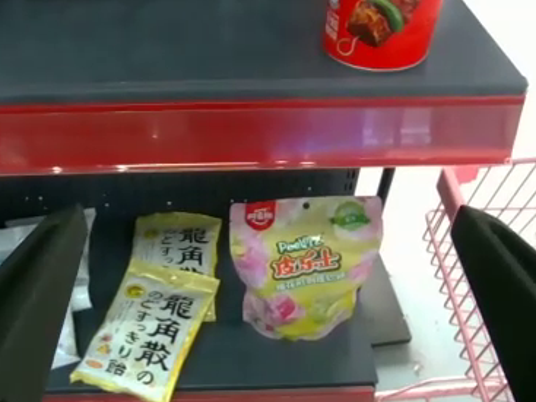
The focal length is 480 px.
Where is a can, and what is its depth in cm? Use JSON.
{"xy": [383, 10], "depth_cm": 26.1}
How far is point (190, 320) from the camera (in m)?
0.650
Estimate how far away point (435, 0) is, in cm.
26.5
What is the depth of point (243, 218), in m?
0.550
